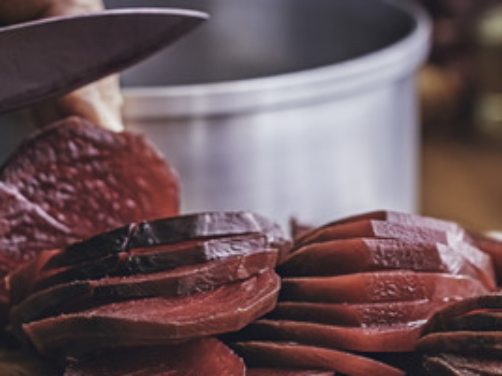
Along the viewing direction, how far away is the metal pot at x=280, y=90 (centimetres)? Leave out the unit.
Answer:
82
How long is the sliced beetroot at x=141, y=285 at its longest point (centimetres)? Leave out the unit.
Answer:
8
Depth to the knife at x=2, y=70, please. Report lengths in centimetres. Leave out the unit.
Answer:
75
